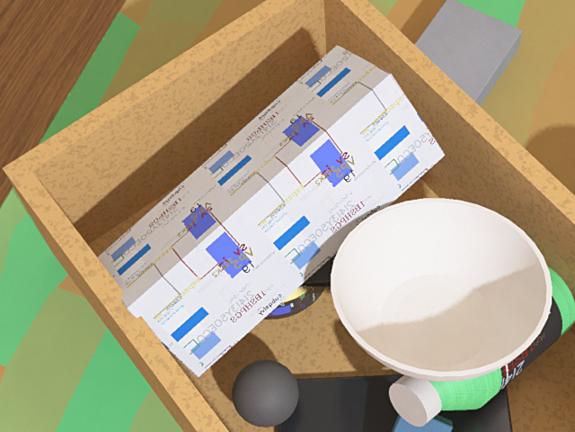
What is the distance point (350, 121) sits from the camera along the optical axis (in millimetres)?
602

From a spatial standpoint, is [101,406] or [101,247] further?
[101,247]

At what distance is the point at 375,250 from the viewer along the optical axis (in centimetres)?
63.1

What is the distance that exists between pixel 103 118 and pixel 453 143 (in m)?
0.228

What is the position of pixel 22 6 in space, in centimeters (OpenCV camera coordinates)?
(-46.1, -36.4, 179.4)

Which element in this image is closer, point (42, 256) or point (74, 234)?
point (74, 234)

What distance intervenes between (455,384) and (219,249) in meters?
0.161

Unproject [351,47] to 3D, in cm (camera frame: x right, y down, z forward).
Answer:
(4.5, -11.8, 72.5)

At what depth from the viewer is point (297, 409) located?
675mm

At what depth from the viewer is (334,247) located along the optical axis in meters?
0.631

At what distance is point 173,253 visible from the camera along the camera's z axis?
601mm

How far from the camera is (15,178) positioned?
2.111ft

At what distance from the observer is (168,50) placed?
83.4cm

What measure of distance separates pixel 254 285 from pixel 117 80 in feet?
0.915

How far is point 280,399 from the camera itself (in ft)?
2.107

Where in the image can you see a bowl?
(441, 289)

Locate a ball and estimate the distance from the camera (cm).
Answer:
[265, 393], 64.0 cm

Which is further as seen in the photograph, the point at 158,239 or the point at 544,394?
the point at 544,394

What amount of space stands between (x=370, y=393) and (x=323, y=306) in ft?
0.240
